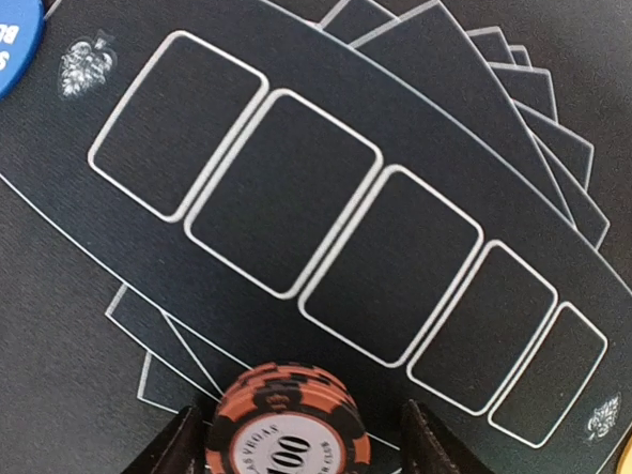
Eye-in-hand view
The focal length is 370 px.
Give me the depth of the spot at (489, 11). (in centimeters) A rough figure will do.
Close to 9 centimeters.
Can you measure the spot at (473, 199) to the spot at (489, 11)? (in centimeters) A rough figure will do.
About 6 centimeters, straight-line.
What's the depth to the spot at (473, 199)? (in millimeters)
Close to 95 millimeters.
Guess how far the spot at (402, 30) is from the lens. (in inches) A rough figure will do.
Somewhere near 4 inches.
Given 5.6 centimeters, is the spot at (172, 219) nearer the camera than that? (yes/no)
No
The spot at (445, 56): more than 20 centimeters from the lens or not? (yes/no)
No
